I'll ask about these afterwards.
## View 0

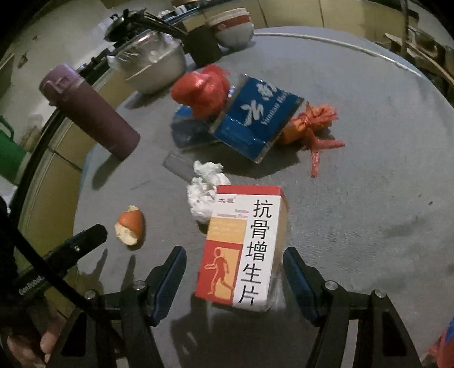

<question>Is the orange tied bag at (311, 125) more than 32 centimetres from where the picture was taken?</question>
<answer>No</answer>
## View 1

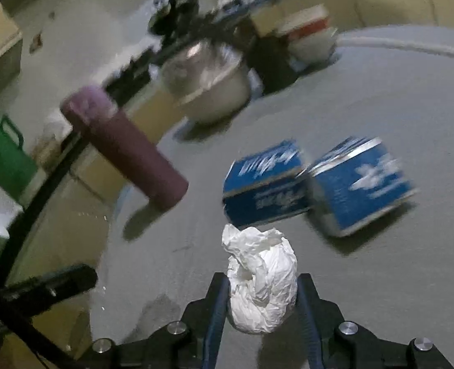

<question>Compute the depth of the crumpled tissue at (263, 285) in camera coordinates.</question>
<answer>Approximately 9.9 centimetres</answer>
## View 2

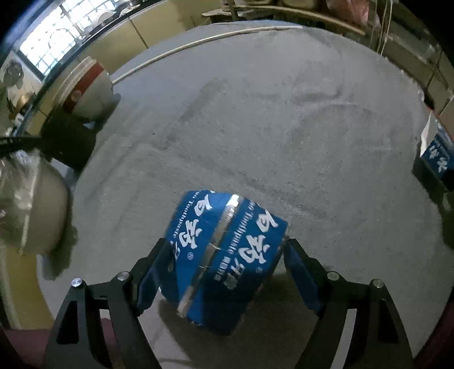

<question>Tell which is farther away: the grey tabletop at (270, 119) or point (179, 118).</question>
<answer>Point (179, 118)</answer>
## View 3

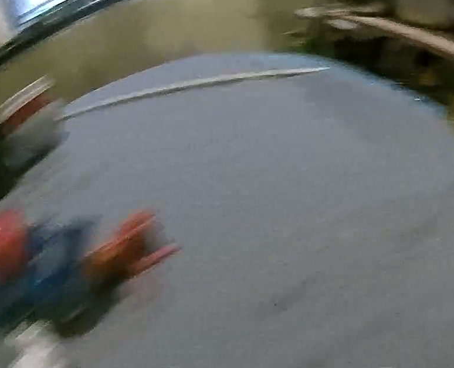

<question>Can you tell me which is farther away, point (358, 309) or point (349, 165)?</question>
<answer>Point (349, 165)</answer>
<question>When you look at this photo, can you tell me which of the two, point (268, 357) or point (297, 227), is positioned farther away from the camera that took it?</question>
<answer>Point (297, 227)</answer>
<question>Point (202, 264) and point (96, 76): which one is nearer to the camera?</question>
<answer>Point (202, 264)</answer>
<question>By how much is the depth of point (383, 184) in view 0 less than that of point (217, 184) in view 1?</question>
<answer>22.7 centimetres</answer>
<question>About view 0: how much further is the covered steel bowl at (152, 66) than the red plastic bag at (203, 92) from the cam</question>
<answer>Approximately 18.0 centimetres</answer>
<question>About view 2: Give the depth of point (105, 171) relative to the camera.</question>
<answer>Approximately 19.6 centimetres</answer>
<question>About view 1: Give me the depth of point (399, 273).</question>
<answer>Approximately 14.1 centimetres</answer>
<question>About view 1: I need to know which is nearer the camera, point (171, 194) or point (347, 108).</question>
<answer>Point (347, 108)</answer>
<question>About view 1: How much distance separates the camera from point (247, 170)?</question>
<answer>Approximately 26.2 centimetres</answer>
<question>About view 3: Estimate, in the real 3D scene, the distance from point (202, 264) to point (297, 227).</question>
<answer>Approximately 8.0 centimetres</answer>
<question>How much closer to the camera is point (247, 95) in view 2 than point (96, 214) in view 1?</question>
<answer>40.9 centimetres</answer>
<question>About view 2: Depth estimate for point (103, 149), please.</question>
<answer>Approximately 21.2 centimetres</answer>
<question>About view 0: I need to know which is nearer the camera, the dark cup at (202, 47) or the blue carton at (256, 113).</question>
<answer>The blue carton</answer>
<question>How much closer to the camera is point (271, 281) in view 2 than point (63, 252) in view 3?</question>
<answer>12.4 centimetres</answer>
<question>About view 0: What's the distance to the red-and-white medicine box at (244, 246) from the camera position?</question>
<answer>Approximately 10.7 centimetres</answer>
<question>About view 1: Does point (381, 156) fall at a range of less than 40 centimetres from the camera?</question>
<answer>Yes</answer>
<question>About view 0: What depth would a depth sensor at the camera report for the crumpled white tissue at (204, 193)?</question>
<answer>Approximately 15.6 centimetres</answer>
